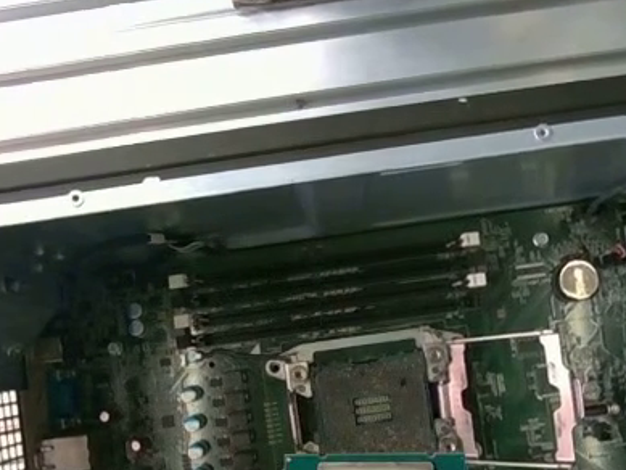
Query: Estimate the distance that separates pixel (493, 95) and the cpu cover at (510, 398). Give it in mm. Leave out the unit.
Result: 184
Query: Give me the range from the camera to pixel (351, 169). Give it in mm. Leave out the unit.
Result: 189
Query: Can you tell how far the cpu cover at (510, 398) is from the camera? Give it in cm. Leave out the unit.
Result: 31.7
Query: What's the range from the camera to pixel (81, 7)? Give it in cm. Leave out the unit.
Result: 39.4
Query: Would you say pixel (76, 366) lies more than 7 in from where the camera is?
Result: yes
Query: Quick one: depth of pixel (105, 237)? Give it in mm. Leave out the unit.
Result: 275
